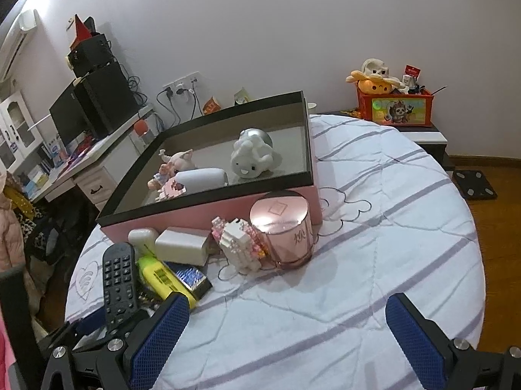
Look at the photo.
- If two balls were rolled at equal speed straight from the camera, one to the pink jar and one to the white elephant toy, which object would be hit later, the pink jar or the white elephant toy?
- The white elephant toy.
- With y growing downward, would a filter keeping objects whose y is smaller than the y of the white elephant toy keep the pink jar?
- No.
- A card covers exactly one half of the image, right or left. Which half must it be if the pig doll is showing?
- Right.
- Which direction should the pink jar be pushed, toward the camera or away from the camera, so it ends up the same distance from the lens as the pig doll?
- Away from the camera.
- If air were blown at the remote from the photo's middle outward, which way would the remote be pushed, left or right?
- Left.
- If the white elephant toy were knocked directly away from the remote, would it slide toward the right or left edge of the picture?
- Right.
